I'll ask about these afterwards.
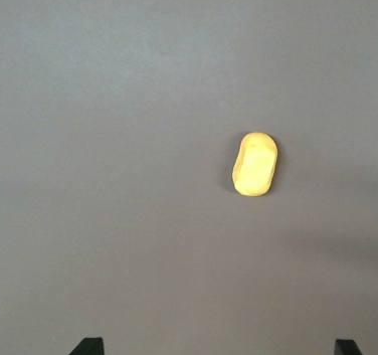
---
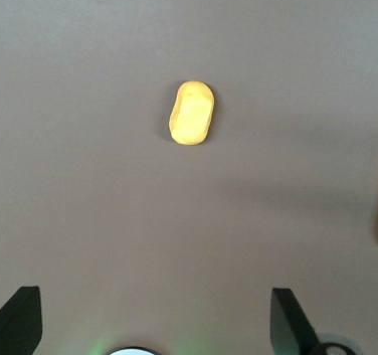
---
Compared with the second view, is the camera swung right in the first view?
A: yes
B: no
B: no
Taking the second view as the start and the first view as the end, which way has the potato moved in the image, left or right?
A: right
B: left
A: right
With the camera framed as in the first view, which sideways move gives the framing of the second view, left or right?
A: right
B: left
A: right
